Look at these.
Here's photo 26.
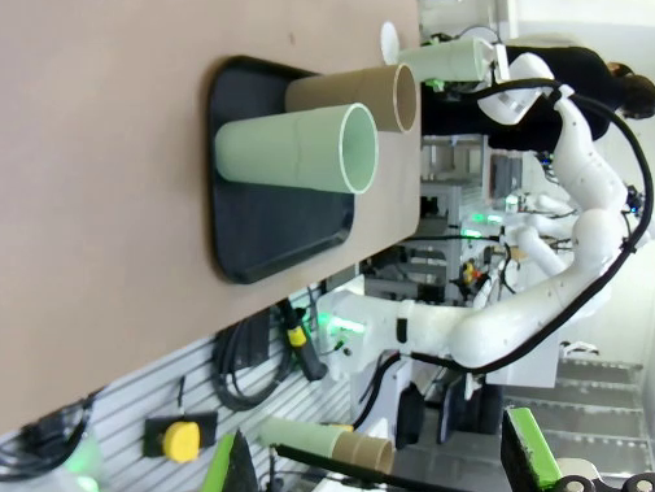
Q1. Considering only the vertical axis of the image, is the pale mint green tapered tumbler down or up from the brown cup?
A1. up

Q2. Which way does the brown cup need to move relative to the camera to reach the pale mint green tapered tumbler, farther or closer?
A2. closer

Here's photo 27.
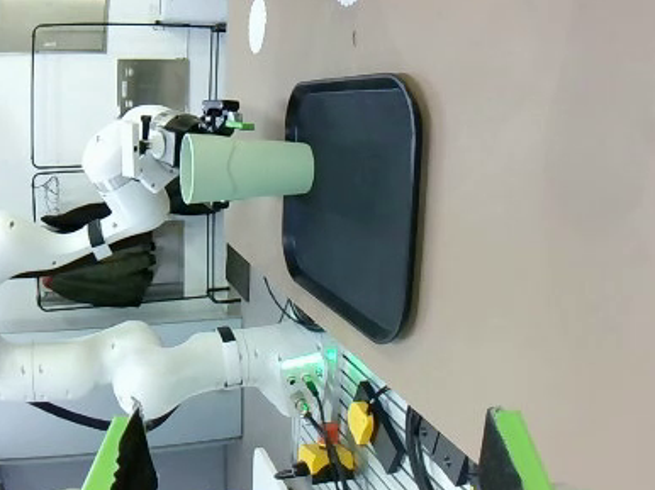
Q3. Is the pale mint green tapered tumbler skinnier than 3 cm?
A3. No.

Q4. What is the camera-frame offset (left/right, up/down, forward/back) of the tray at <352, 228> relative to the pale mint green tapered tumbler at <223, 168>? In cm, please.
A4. right: 14.8; down: 7.3; back: 4.0

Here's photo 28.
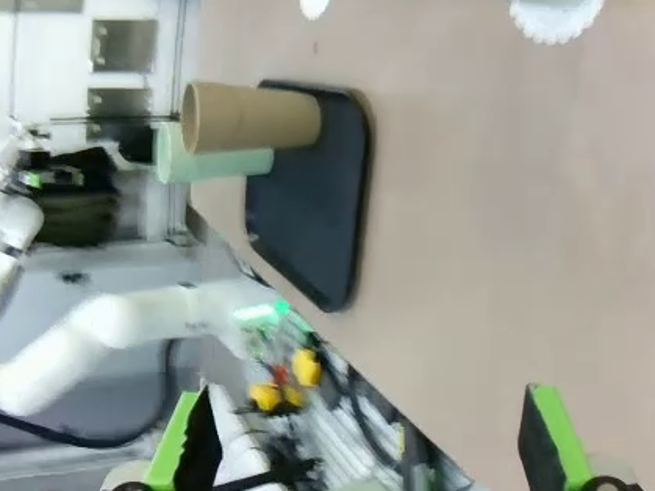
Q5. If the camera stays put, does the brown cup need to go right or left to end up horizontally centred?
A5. right

